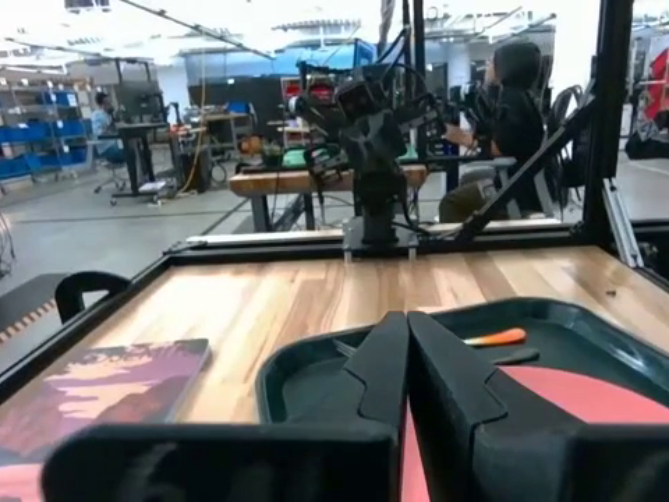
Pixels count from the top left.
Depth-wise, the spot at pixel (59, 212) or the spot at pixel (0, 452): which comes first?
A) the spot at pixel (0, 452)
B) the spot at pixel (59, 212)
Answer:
A) the spot at pixel (0, 452)
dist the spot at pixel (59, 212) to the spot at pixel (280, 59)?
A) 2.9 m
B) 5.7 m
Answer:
A) 2.9 m
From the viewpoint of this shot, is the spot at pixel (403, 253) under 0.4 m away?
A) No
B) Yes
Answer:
A) No
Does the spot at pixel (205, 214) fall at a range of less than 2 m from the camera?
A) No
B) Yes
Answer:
A) No
